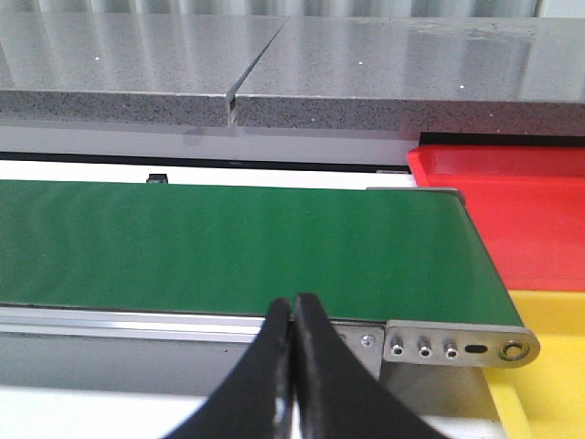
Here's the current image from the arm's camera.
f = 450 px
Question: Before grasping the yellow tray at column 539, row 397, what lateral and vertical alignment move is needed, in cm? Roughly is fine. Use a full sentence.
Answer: Lining the jaws up with the yellow tray requires a translation of 15 centimetres right and 14 centimetres down.

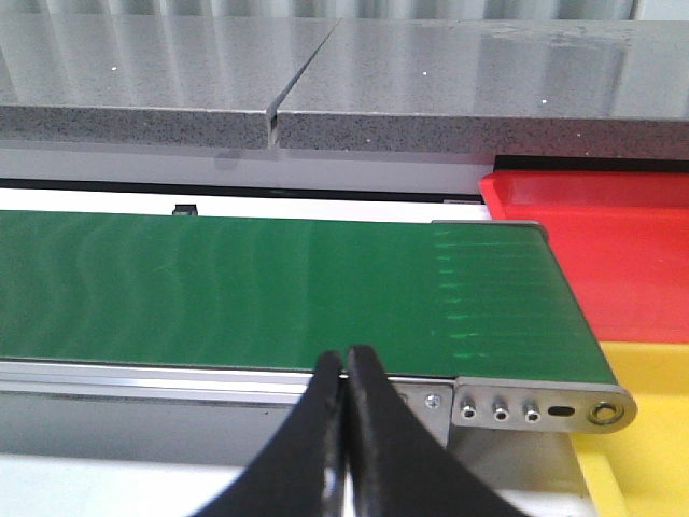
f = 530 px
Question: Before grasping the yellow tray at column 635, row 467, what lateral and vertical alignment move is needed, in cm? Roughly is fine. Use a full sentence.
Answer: Lining the jaws up with the yellow tray requires a translation of 15 centimetres right and 14 centimetres down.

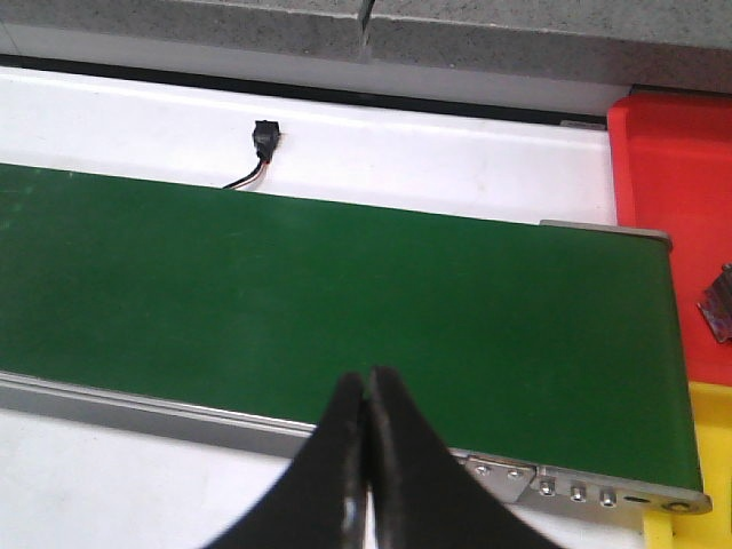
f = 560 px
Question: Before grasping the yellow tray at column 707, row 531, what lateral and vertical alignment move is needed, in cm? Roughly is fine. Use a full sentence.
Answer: Lining the jaws up with the yellow tray requires a translation of 19 centimetres right and 18 centimetres down.

